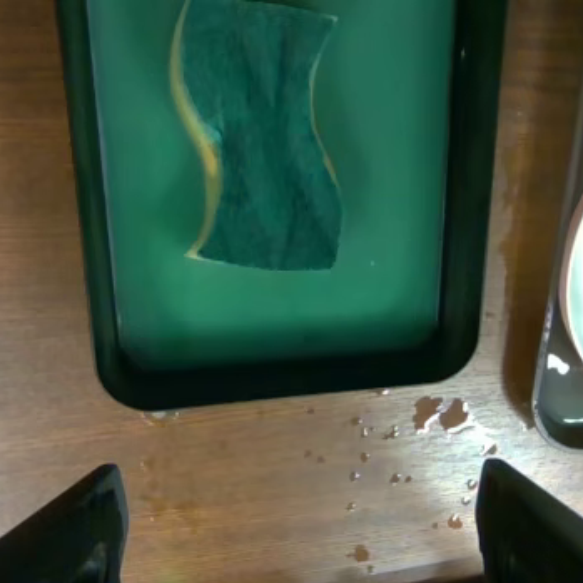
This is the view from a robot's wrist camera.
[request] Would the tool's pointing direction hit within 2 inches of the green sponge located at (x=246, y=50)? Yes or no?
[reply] No
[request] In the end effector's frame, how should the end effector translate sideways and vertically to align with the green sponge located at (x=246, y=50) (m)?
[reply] left: 0.025 and up: 0.067
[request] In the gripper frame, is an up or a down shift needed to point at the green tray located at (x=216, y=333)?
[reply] down
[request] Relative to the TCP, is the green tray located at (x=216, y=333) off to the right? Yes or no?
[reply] No
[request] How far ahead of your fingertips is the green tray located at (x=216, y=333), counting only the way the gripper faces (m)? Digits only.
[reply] 0.180
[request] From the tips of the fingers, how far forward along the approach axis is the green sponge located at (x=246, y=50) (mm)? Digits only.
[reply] 182
